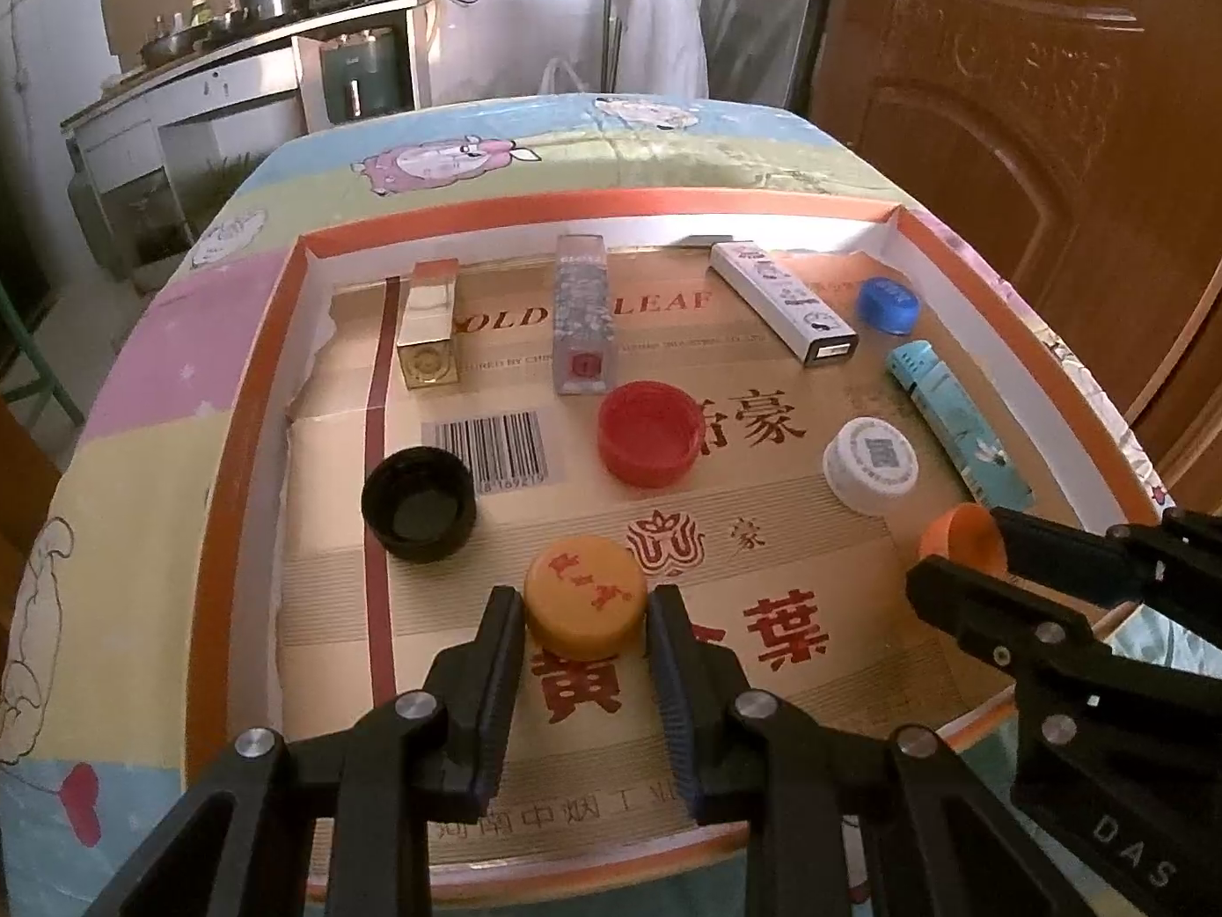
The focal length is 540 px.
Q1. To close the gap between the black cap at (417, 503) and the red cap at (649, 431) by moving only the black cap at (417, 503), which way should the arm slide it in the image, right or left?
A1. right

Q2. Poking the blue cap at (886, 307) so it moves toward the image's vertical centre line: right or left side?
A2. right

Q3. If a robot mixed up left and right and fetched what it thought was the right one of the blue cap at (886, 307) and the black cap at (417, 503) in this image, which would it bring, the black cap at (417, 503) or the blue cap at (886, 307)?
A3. the black cap

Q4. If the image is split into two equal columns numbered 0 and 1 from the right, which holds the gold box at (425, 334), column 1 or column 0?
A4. column 1

